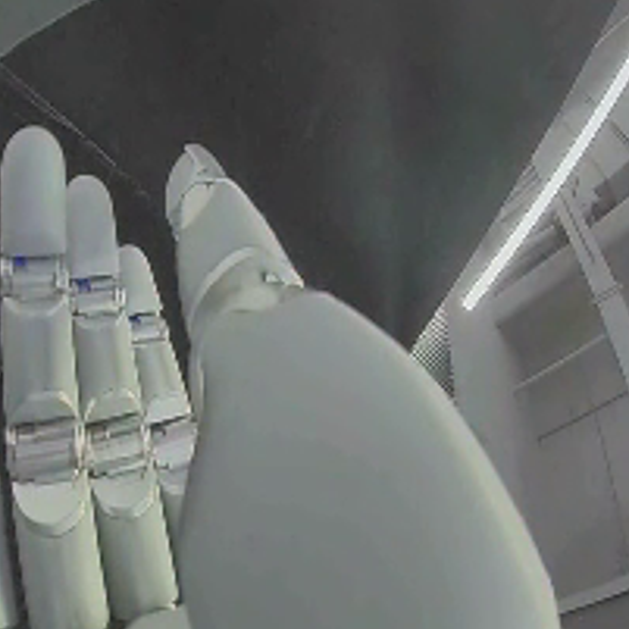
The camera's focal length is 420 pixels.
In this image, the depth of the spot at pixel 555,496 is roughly 2.430 meters.
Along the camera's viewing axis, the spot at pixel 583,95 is 2.721 meters out.
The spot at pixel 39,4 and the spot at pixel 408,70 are 0.967 meters apart.
